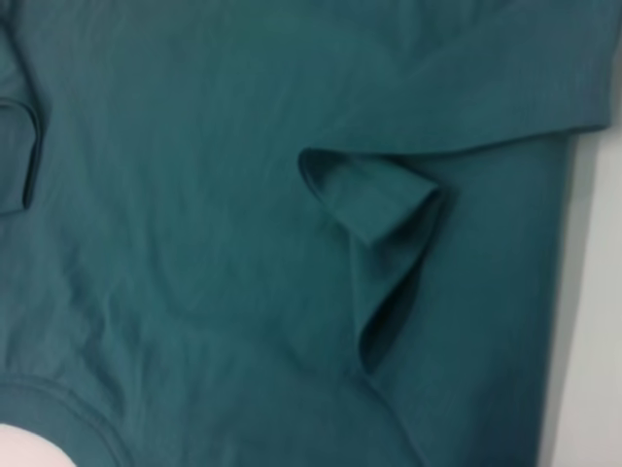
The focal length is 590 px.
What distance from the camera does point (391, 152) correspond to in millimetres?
238

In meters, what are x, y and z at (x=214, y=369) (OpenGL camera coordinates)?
(-0.047, -0.061, -0.271)

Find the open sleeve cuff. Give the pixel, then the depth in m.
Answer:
[380,208], 0.230 m

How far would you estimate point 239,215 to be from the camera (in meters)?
0.293

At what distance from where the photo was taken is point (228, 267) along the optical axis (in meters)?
0.286

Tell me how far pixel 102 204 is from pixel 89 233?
19 mm

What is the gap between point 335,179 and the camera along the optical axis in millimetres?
249

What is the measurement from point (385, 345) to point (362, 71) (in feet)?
0.430

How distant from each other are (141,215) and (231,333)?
0.103m

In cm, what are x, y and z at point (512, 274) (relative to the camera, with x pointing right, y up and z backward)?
(6.9, -1.4, -21.0)

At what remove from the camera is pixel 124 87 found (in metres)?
0.383

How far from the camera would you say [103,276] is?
333 millimetres

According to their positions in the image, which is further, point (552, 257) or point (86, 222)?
point (86, 222)

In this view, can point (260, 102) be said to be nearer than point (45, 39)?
Yes

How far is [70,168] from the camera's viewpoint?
0.385 m

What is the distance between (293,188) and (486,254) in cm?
10.1

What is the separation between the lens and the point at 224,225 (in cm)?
29.7

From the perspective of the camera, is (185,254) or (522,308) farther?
(185,254)
